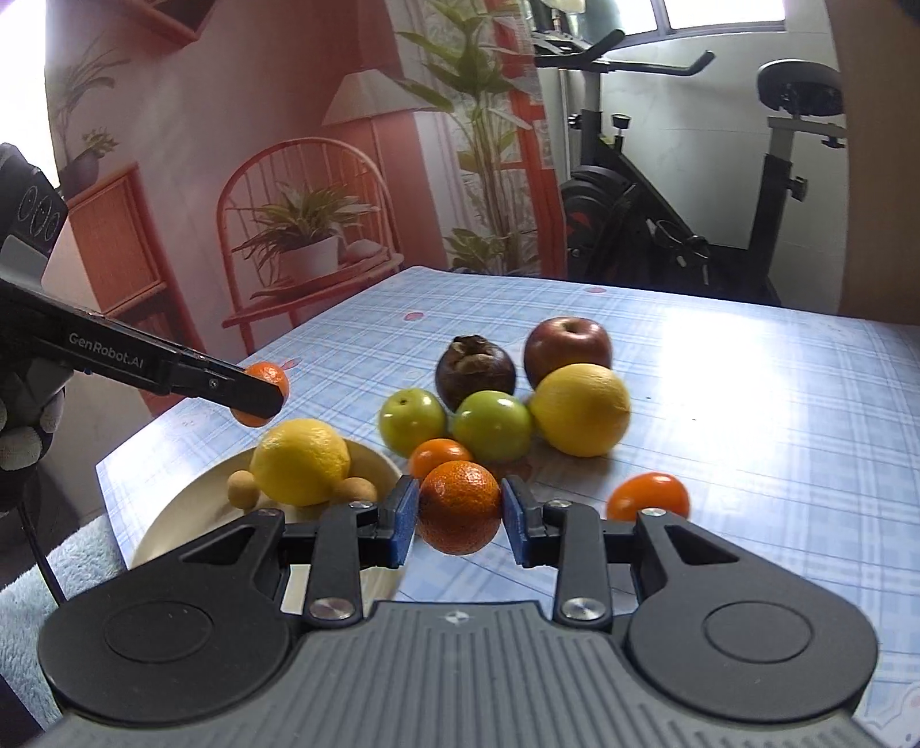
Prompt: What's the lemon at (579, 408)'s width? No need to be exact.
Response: 56 millimetres

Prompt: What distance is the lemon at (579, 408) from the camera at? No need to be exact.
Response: 232 millimetres

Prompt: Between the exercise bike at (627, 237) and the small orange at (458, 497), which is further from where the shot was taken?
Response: the exercise bike

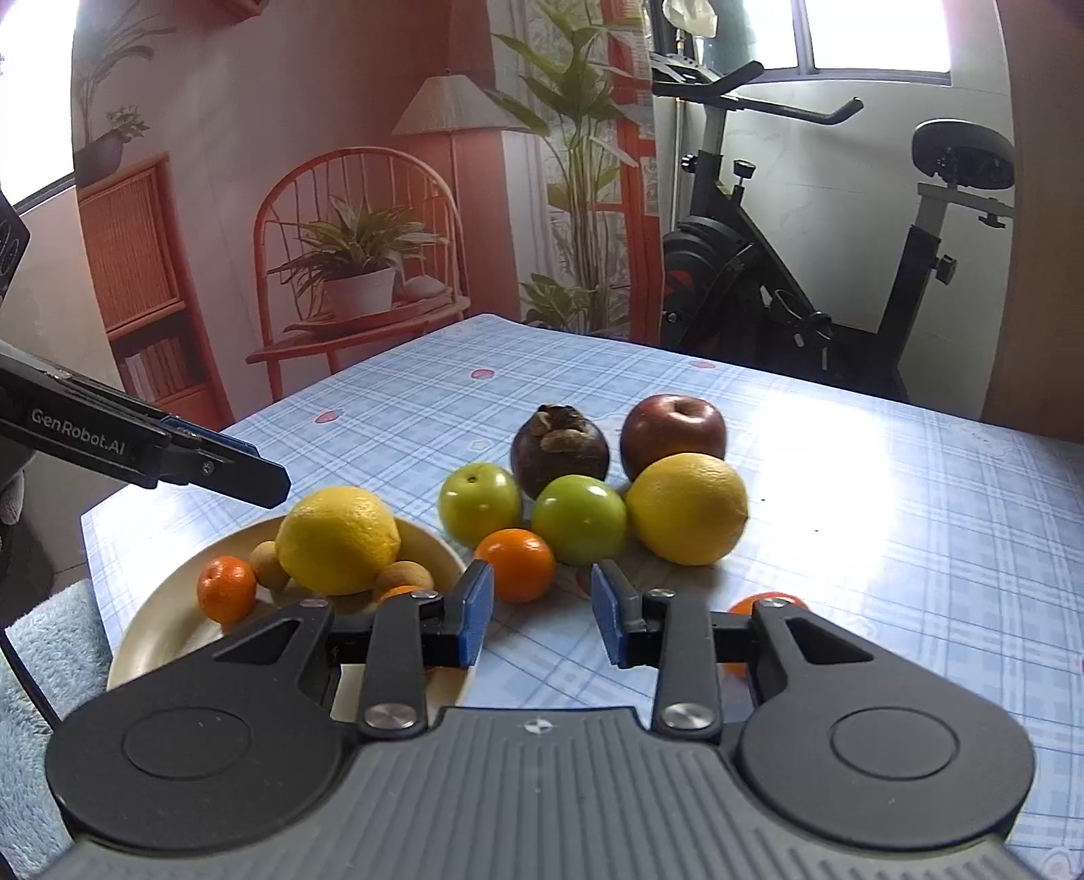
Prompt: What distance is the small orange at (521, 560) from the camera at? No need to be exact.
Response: 224 millimetres

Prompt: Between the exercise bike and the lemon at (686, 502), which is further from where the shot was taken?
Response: the exercise bike

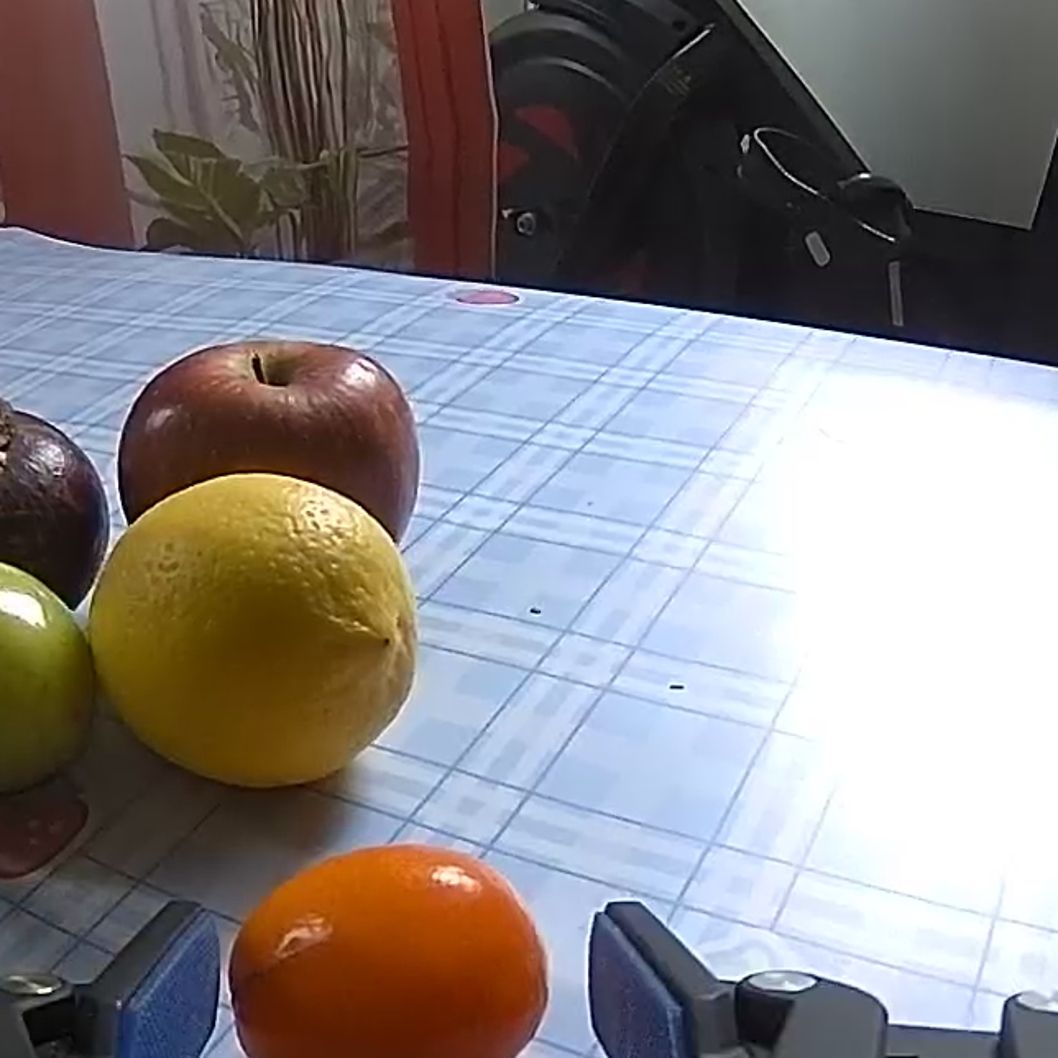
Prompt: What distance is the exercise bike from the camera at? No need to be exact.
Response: 1093 millimetres

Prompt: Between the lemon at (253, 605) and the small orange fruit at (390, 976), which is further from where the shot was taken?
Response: the lemon

